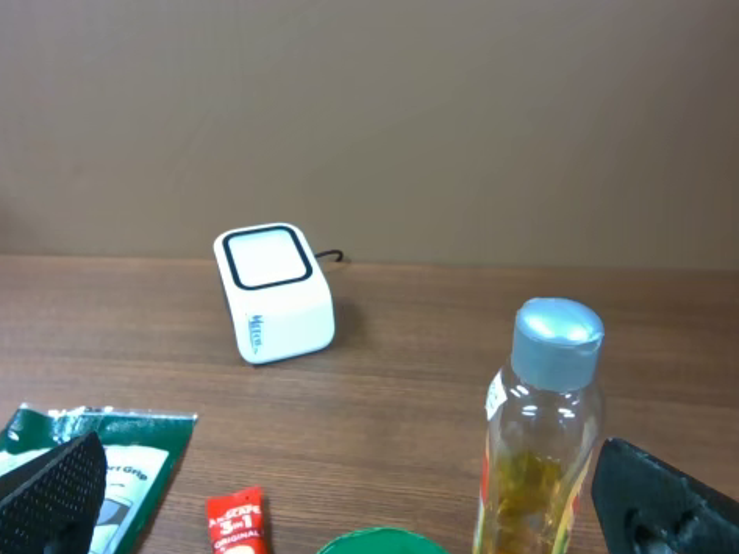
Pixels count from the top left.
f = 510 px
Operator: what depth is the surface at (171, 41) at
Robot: ~55.1 centimeters
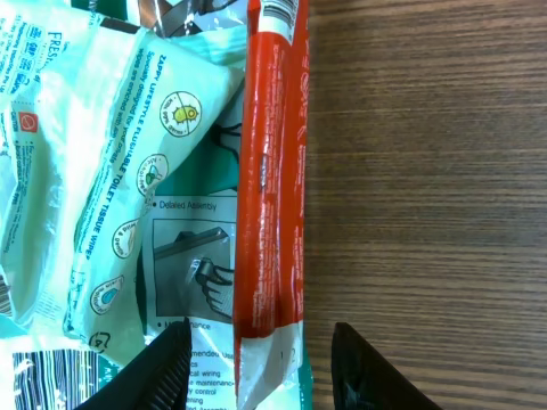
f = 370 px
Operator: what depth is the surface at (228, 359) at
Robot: ~13.7 centimeters
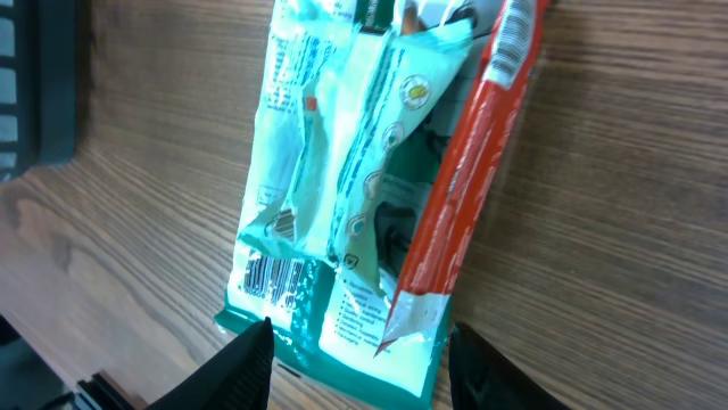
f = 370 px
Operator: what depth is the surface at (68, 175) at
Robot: ~36.0 centimeters
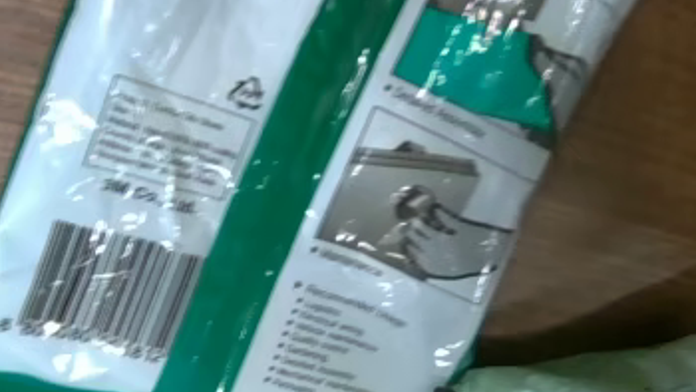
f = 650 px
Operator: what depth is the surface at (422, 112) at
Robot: ~16.5 centimeters
